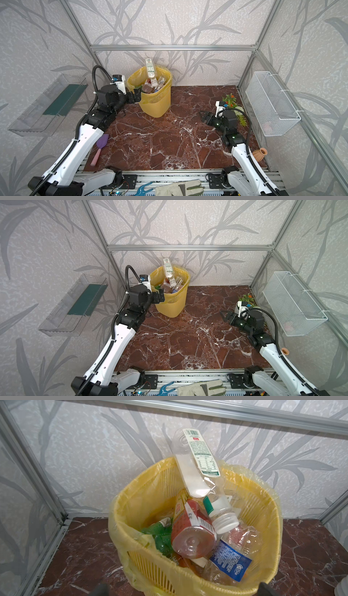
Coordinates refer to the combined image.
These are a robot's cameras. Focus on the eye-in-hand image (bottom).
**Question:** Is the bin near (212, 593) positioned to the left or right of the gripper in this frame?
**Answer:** right

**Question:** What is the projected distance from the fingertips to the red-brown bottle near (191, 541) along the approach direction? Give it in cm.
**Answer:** 13.2

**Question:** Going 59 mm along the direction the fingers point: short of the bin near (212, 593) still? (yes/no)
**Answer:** no

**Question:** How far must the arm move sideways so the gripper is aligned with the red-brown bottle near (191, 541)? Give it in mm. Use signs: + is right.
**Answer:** 18

